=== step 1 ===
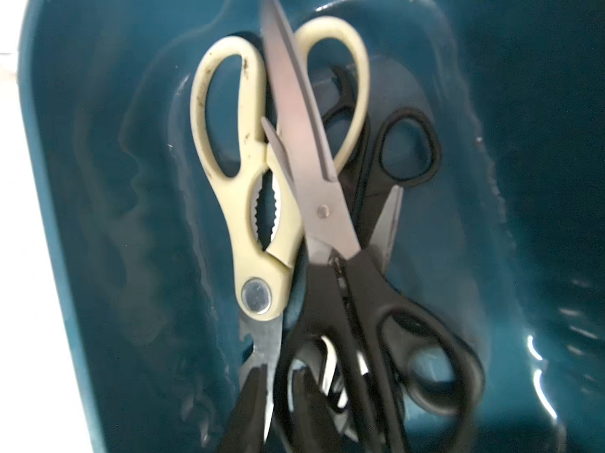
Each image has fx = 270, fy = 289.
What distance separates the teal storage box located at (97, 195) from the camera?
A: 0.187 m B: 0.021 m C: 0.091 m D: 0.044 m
C: 0.091 m
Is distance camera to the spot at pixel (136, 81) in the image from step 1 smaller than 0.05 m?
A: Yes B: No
B: No
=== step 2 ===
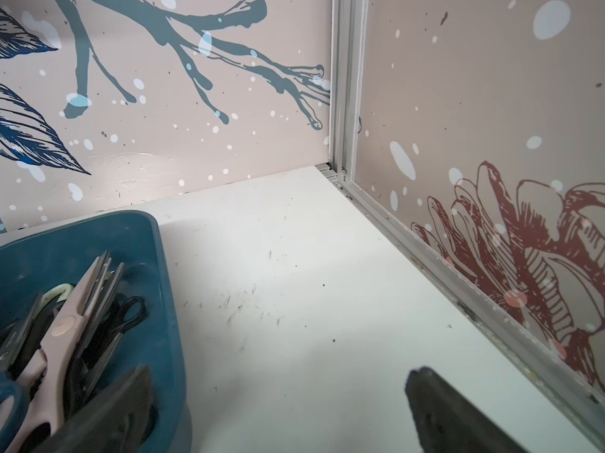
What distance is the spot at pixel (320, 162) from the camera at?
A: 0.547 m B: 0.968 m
A: 0.547 m
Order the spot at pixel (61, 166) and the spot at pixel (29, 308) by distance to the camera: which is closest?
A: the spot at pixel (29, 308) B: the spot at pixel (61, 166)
A: the spot at pixel (29, 308)
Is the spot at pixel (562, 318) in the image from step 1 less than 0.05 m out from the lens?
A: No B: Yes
A: No
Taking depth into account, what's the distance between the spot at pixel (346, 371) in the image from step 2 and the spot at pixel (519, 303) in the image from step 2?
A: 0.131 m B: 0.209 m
B: 0.209 m
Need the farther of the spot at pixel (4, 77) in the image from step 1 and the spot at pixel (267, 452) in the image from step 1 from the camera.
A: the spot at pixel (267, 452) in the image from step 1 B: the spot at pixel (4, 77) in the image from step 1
B: the spot at pixel (4, 77) in the image from step 1
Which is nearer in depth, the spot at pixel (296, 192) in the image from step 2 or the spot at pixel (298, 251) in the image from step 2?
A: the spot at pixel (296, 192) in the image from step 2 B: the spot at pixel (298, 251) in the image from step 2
B: the spot at pixel (298, 251) in the image from step 2
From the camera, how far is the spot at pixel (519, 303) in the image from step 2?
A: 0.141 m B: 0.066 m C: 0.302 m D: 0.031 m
C: 0.302 m
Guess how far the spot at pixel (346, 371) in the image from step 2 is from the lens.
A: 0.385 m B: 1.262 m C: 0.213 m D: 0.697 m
C: 0.213 m
